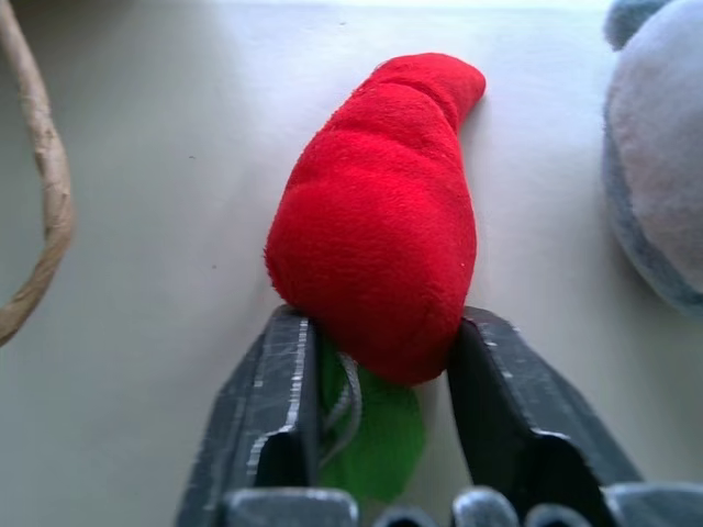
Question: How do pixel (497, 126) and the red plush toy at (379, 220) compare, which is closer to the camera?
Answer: The red plush toy at (379, 220)

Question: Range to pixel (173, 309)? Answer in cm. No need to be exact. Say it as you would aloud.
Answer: Twelve centimetres

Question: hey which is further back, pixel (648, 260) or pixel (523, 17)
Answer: Pixel (523, 17)

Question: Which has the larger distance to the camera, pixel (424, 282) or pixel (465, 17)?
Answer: Pixel (465, 17)

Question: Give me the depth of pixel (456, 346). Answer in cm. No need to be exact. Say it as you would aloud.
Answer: Eight centimetres

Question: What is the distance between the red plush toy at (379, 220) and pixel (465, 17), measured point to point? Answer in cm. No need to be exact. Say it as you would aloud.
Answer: Fourteen centimetres

